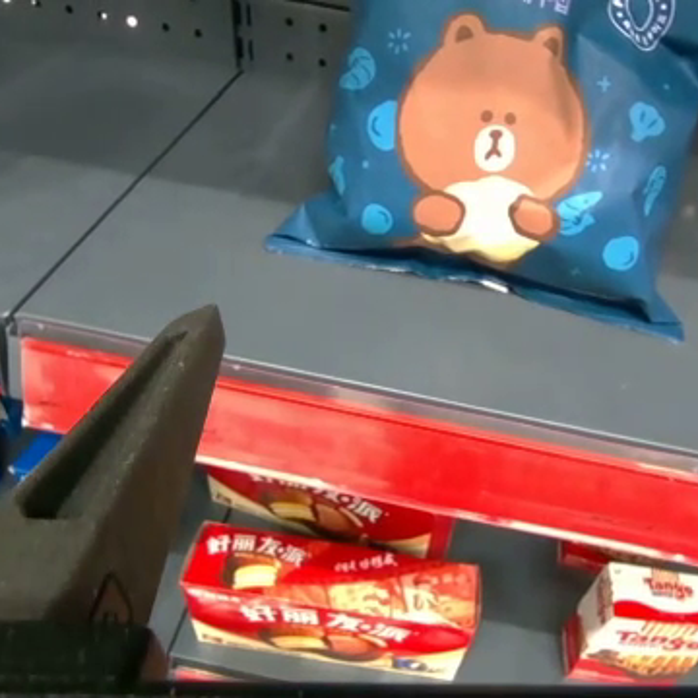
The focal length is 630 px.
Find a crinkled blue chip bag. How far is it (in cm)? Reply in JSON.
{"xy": [520, 103], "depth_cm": 26.8}
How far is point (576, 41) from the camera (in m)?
0.264
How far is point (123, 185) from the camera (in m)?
0.346
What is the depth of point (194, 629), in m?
0.554
